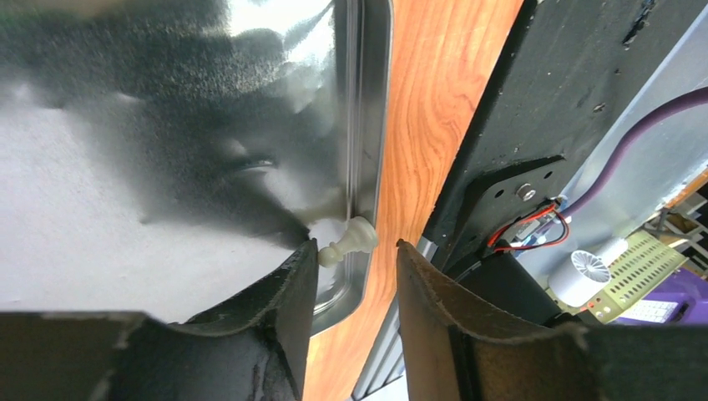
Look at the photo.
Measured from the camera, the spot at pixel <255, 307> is 3.1 inches away.
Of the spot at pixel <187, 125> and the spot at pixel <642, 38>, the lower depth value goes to the spot at pixel <187, 125>.
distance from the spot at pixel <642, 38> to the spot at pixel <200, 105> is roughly 7.4 inches
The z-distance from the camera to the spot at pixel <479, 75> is 5.1 inches.
